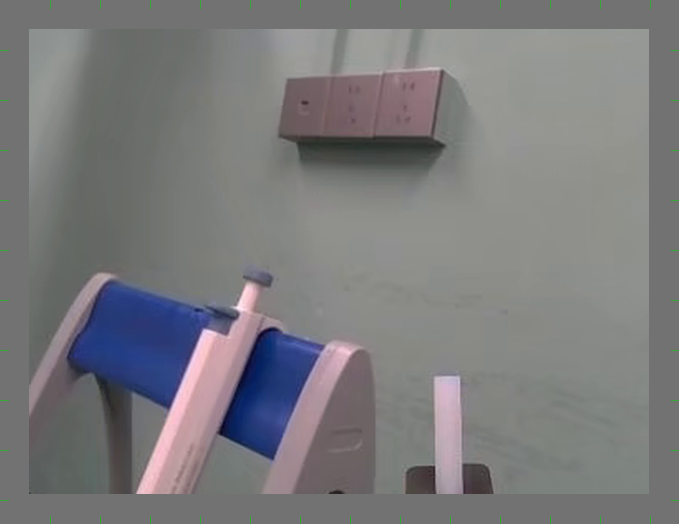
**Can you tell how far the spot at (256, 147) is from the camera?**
40.0in

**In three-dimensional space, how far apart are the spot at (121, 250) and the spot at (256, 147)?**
14.3in

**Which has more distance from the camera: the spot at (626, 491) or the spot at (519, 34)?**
the spot at (519, 34)

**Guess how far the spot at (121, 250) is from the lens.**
47.8in

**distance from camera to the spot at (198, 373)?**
15.2in

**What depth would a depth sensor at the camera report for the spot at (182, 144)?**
44.8in

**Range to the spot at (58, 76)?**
57.0in

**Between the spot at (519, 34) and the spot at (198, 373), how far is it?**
22.6in

